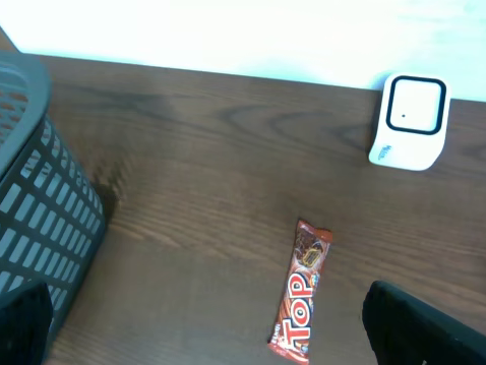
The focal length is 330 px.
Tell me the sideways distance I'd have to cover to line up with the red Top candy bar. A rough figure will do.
11 cm right
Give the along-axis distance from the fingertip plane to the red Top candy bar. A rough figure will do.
around 22 cm
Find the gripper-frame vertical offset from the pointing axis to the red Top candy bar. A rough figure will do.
28 cm down
